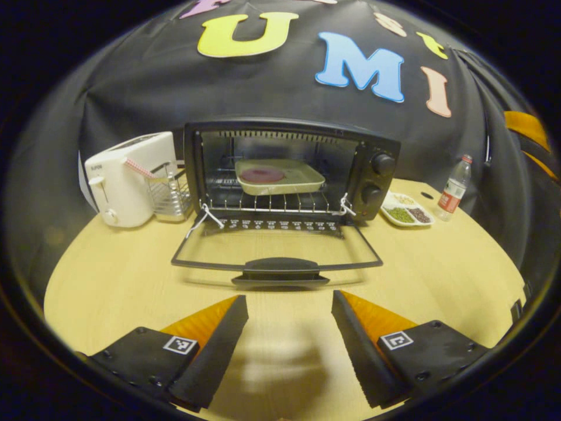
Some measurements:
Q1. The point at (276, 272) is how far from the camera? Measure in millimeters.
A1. 213

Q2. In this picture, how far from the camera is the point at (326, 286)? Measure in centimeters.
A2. 24.0

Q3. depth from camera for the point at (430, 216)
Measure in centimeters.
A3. 38.9

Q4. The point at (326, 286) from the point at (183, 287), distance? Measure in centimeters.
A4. 20.4

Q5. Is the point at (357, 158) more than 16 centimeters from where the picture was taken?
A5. Yes

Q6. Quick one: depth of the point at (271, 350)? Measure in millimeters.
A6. 151

